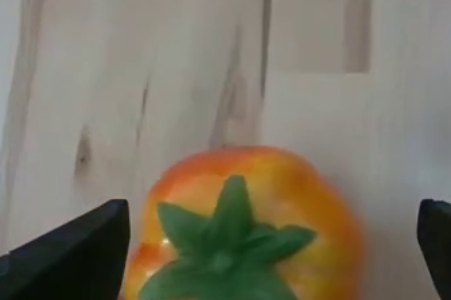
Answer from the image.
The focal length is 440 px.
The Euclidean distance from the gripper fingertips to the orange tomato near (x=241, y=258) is 0.016 metres.
